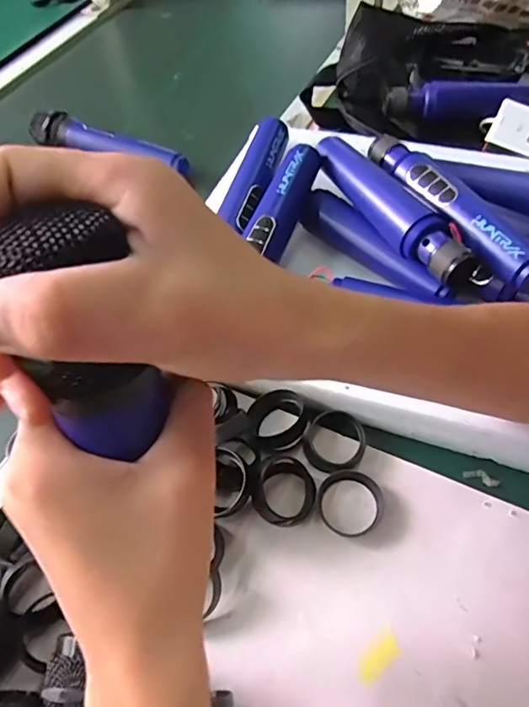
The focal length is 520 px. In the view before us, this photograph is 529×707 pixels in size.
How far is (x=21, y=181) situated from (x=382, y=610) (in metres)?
0.302

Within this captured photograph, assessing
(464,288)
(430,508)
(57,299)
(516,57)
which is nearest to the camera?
(57,299)

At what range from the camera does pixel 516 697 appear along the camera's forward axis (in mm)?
291

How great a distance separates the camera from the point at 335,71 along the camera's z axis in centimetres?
58.4

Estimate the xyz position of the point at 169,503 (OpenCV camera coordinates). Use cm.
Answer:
(-3.3, 5.2, 18.1)

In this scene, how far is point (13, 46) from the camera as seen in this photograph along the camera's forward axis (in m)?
0.846

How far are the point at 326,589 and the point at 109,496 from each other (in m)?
0.204

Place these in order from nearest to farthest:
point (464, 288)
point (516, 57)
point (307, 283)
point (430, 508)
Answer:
point (307, 283), point (430, 508), point (464, 288), point (516, 57)

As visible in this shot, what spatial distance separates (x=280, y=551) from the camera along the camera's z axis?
0.346m

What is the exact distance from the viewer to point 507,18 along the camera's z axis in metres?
0.666

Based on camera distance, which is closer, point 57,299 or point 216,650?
point 57,299

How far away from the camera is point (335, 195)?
0.463m

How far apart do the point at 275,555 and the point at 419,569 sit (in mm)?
92

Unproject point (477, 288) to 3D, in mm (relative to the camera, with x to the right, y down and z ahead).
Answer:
(168, -51, 413)

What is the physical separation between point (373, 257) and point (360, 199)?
4.9cm

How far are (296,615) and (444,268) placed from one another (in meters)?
0.253

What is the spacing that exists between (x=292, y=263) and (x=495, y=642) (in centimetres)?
33.7

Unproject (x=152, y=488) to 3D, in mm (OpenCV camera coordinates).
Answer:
(-39, 47, 181)

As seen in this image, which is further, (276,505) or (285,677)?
(276,505)

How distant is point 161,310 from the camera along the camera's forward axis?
14.2 centimetres

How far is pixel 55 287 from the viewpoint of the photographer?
13.1cm

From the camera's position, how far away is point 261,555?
0.346 m

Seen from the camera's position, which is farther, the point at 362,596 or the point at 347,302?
the point at 362,596
